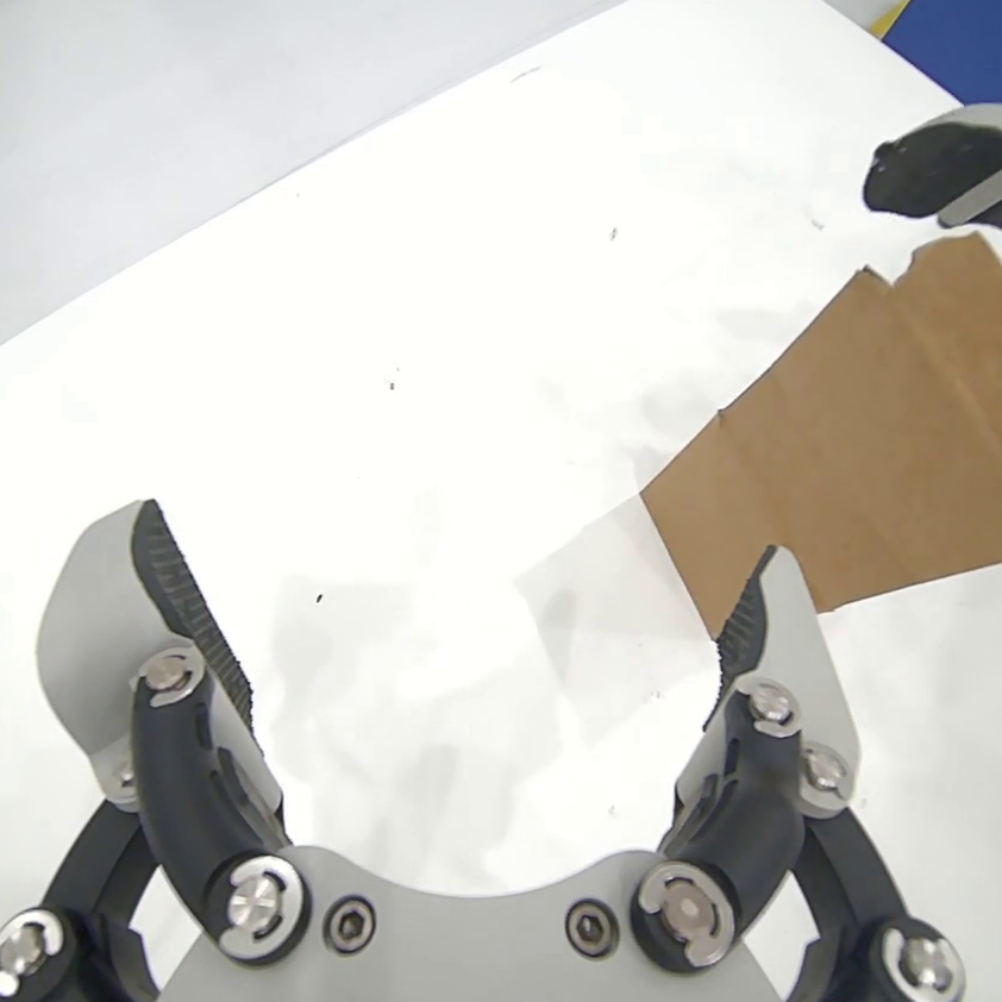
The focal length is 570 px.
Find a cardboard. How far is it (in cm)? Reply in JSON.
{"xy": [930, 434], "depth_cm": 14.3}
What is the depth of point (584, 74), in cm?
39.1
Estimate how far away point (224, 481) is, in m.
0.254
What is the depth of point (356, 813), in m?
0.219
